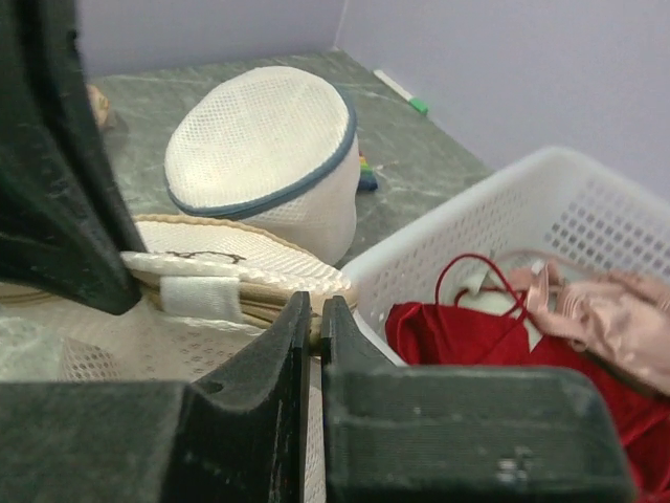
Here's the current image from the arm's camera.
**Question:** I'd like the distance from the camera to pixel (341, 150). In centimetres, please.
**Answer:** around 32.5 centimetres

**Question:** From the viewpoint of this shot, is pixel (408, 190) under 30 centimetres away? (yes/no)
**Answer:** no

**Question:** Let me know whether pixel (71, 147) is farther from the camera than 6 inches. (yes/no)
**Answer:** no

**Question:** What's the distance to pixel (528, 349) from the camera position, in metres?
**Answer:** around 0.358 metres

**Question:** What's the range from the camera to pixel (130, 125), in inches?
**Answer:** around 19.9 inches

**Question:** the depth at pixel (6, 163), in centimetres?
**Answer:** around 9.3 centimetres

